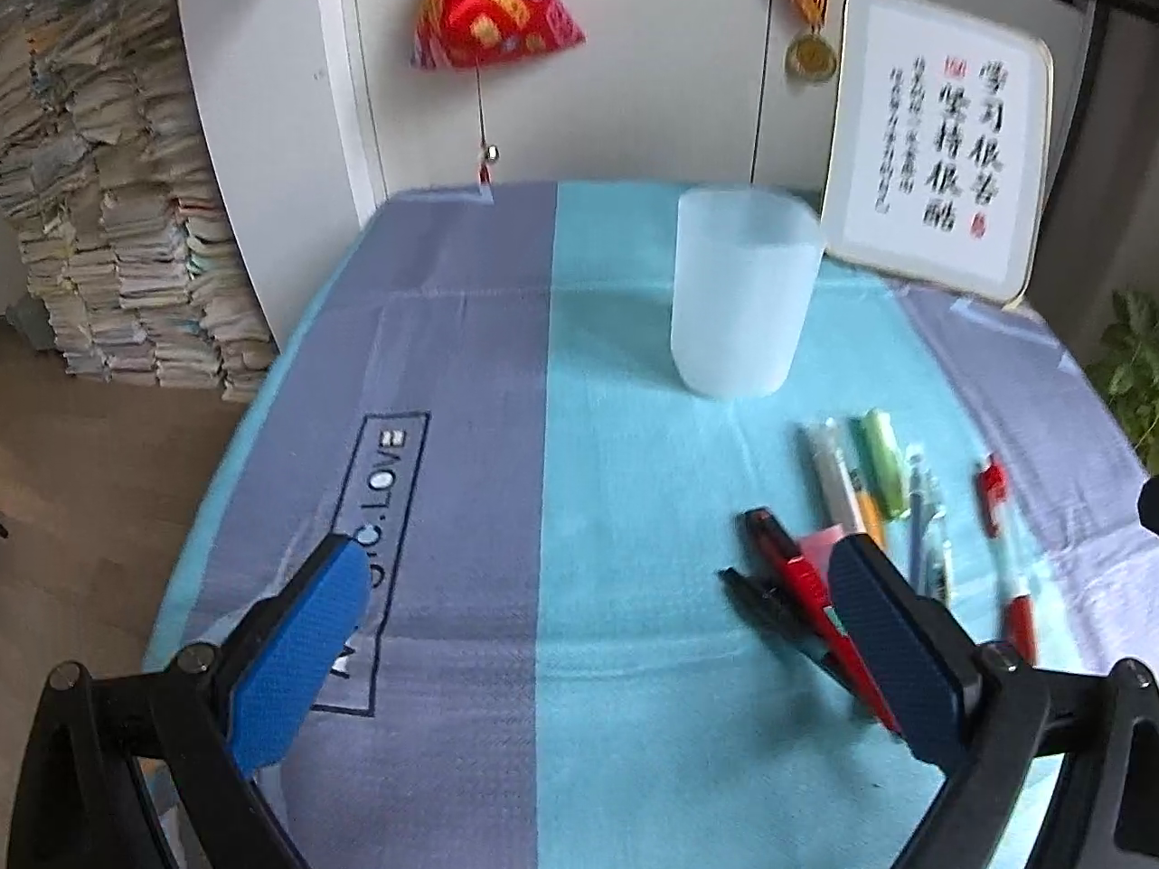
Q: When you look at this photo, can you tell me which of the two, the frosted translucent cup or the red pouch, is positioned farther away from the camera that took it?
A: In this photo, of the frosted translucent cup and the red pouch, the more distant one is the red pouch.
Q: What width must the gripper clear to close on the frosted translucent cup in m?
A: The estimated width of the frosted translucent cup is 0.069 metres.
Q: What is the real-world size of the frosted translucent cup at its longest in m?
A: The overall length of the frosted translucent cup works out to 0.114 metres.
